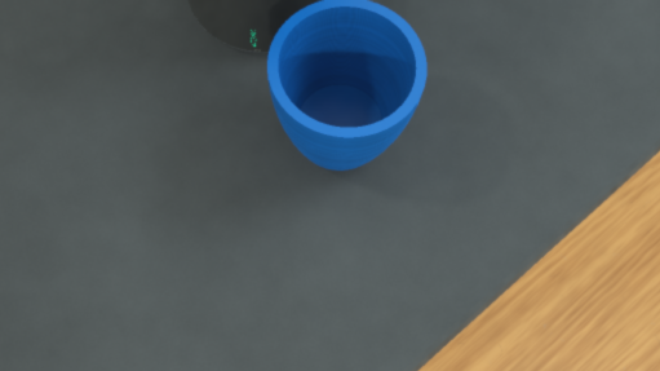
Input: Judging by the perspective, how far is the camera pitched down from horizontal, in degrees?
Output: 66
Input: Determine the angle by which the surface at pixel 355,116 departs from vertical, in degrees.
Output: 90
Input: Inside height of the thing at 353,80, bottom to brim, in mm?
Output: 44
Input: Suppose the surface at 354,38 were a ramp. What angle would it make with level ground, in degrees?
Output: 81
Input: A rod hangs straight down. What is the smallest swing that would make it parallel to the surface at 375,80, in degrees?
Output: 16
